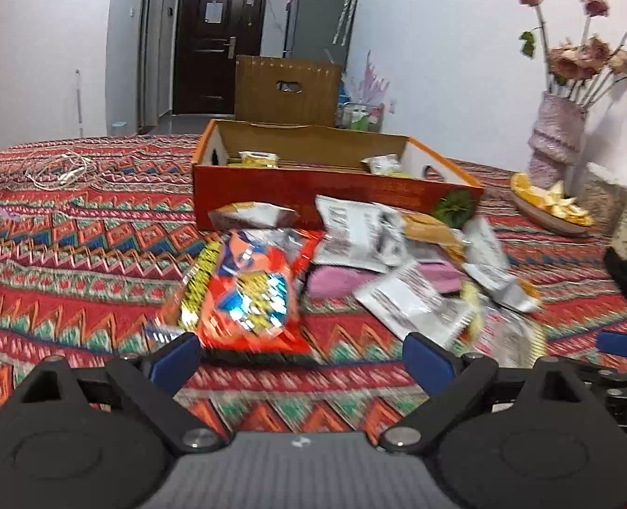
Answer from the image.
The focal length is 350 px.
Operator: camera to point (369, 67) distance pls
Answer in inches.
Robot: 86.3 in
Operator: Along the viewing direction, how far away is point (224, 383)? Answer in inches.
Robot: 7.6 in
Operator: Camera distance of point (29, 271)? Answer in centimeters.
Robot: 23.7 cm
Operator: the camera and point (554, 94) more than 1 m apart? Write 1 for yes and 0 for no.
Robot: 0
